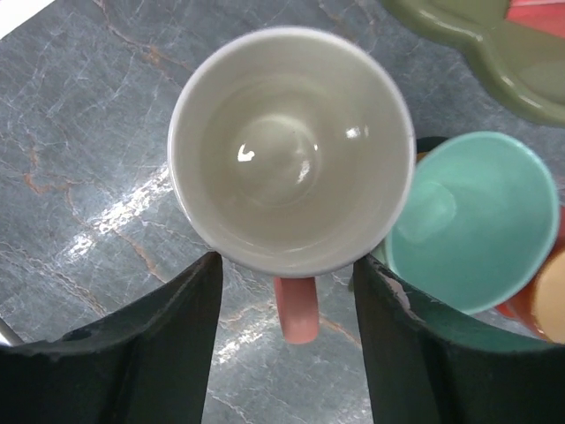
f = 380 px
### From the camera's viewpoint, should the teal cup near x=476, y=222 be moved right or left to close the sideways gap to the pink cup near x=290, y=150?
left

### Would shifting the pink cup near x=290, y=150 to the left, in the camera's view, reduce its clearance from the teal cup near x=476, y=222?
no

